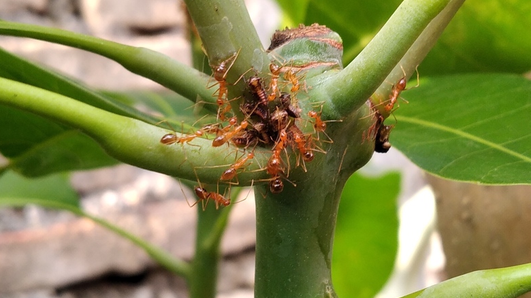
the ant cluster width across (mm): 21
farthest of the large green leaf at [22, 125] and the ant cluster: large green leaf
